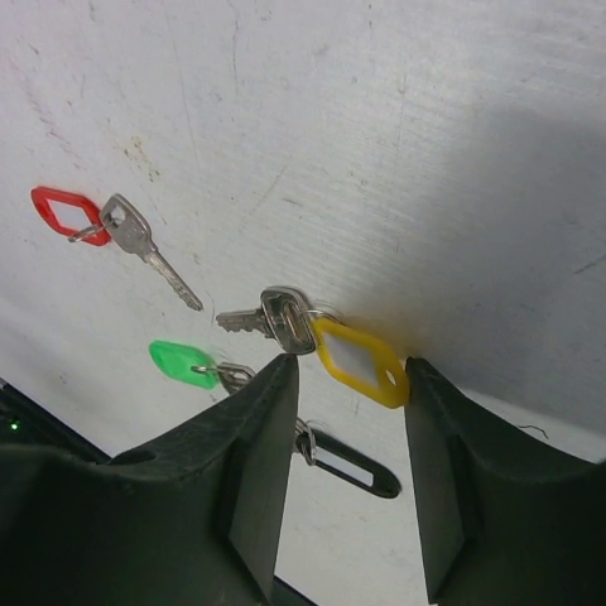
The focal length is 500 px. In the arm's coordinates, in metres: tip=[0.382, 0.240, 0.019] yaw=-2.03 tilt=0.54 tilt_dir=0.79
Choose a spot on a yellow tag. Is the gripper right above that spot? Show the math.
Yellow tag: at (356, 359)
Spot straight below the gripper: (363, 348)
Gap right in the picture ≈ -0.003 m
Gap up in the picture ≈ -0.006 m
Picture right, in the arm's axes = (cos(yaw), sin(yaw)) = (cos(-2.03), sin(-2.03)) = (-0.443, -0.896)
Picture up, in the arm's axes = (-sin(yaw), cos(yaw)) = (0.896, -0.443)
Move = gap right × picture right + gap up × picture up = -0.003 × (-0.443, -0.896) + (-0.006) × (0.896, -0.443) = (-0.004, 0.005) m
New position = tip + move = (0.382, 0.240) + (-0.004, 0.005) = (0.378, 0.245) m
Distance to move = √((-0.004)² + 0.005²) = 0.006 m
Lined up (within 0.02 m)? 0.006 < 0.02, so yes
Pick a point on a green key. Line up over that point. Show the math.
Green key: at (174, 359)
Spot straight below the gripper: (363, 348)
Gap right in the picture ≈ -0.104 m
Gap up in the picture ≈ -0.063 m
Picture right, in the arm's axes = (cos(yaw), sin(yaw)) = (cos(-2.03), sin(-2.03)) = (-0.443, -0.896)
Picture up, in the arm's axes = (-sin(yaw), cos(yaw)) = (0.896, -0.443)
Move = gap right × picture right + gap up × picture up = -0.104 × (-0.443, -0.896) + (-0.063) × (0.896, -0.443) = (-0.010, 0.121) m
New position = tip + move = (0.382, 0.240) + (-0.010, 0.121) = (0.372, 0.361) m
Distance to move = √((-0.010)² + 0.121²) = 0.121 m
Lined up to begin with (within 0.02 m)? 0.121 ≥ 0.02, so no
